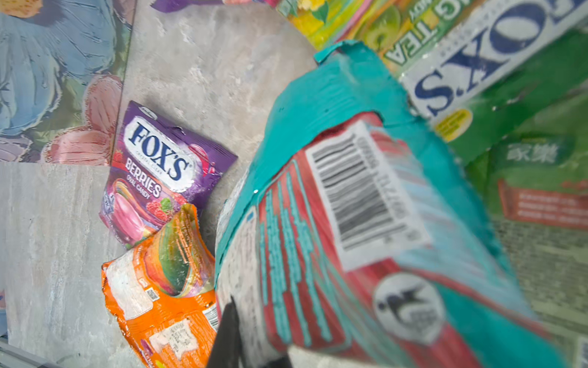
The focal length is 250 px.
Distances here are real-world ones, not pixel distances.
From the spot at pixel (155,108) to the spot at pixel (102,91) it is 5.9 cm.
Looking through the camera, the spot at pixel (484,21) is about 13.8 cm away.
The camera is separated from the spot at pixel (102,91) by 23.6 cm.
